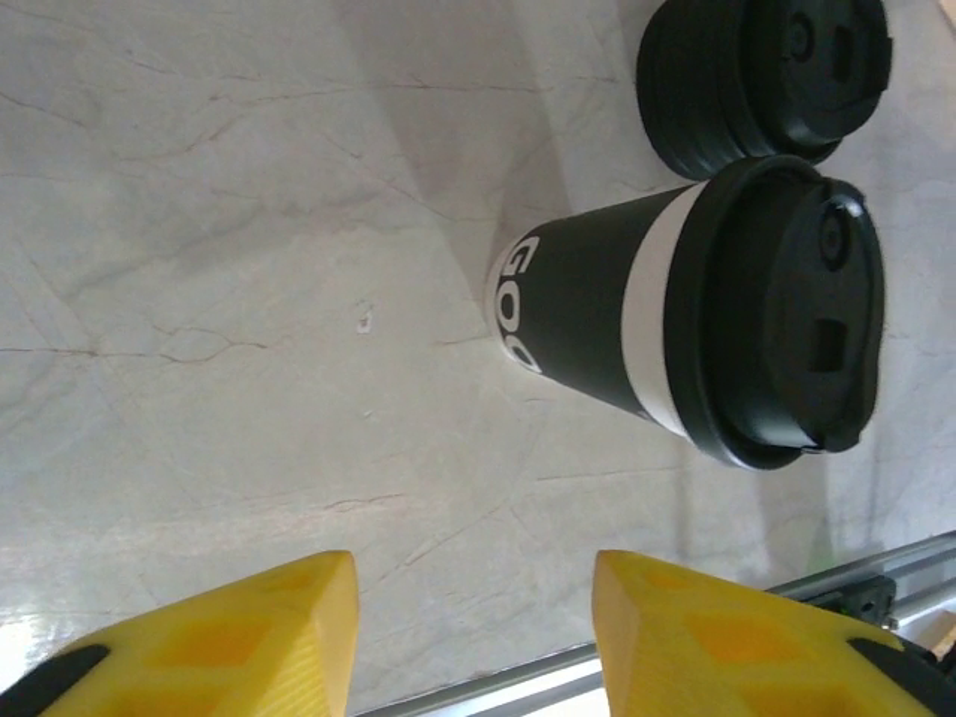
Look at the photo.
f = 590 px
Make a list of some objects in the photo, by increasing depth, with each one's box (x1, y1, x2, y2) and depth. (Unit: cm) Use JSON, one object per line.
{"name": "black collapsible cup", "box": [485, 157, 884, 471], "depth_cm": 13.9}
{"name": "black collapsible cup", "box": [638, 0, 892, 179], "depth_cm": 23.6}
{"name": "metal rail", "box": [360, 532, 956, 717], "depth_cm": 28.6}

